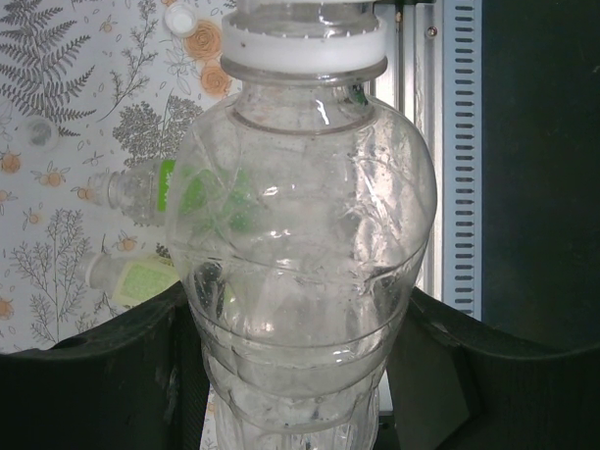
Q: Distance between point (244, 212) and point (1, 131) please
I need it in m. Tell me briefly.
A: A string stretched from point (244, 212) to point (1, 131) would measure 0.406 meters.
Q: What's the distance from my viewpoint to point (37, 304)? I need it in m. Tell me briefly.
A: Point (37, 304) sits 0.363 meters from the camera.
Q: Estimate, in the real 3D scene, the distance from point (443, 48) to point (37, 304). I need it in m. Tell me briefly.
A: distance from point (443, 48) to point (37, 304) is roughly 0.474 meters
